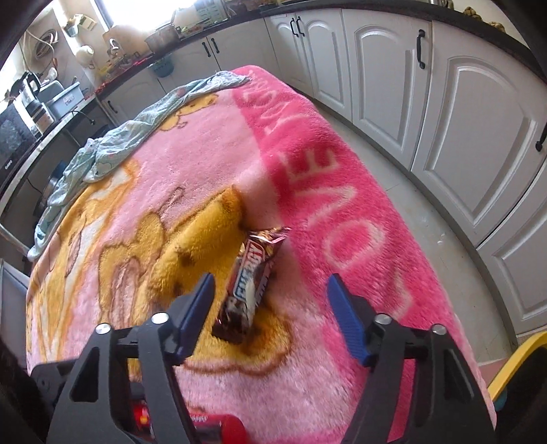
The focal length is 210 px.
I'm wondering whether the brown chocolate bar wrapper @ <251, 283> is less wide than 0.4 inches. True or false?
false
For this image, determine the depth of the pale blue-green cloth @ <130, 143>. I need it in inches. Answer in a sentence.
I'd estimate 12.7 inches.
